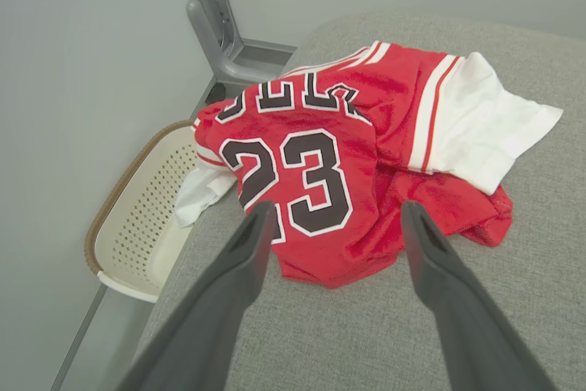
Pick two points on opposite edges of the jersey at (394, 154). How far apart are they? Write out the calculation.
True size ≈ 36.7 cm
Endpoints: (174, 212), (562, 110)
Size in the image = √((562 − 174)² + (212 − 110)²) = 401 px
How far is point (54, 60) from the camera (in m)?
0.38
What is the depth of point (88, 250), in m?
0.45
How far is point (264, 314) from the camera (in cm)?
21.3
